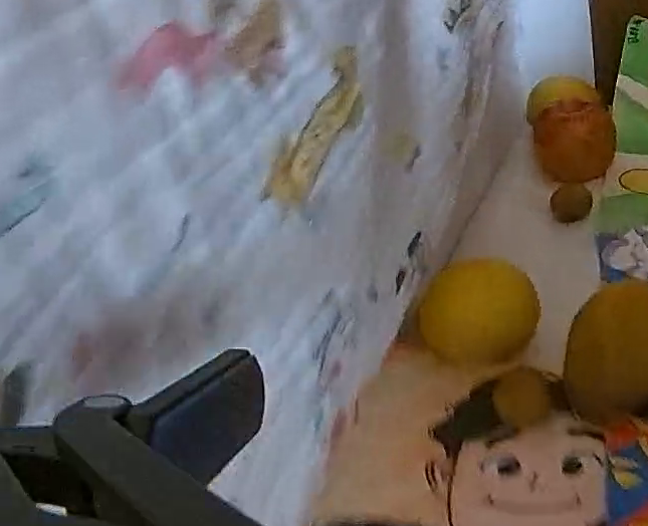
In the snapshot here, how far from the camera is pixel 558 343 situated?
1.257ft

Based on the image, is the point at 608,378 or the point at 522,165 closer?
the point at 608,378

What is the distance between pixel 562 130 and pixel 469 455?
29.1 centimetres

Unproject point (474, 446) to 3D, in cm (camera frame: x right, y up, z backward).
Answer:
(6.6, -8.5, -33.1)

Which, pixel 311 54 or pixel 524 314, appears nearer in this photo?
pixel 311 54

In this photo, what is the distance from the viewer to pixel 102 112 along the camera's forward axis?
0.16 metres

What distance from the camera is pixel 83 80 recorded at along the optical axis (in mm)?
155

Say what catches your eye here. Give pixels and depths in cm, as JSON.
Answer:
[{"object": "yellow round fruit", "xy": [480, 309], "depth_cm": 36.1}, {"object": "orange fruit", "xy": [573, 139], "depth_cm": 51.9}, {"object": "yellow-brown oval fruit", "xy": [623, 349], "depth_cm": 30.8}]

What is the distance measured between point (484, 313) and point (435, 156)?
0.08 m

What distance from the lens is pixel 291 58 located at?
9.00 inches

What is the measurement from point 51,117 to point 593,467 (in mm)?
259

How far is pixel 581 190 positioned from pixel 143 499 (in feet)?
1.51

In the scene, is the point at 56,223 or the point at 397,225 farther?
the point at 397,225

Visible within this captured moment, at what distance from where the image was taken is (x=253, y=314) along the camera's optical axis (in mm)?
222

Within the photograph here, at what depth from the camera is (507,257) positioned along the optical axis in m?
0.47

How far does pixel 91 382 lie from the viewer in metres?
0.16

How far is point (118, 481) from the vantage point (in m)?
0.08

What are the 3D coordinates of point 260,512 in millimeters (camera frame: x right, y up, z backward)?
(-23, -80, -230)
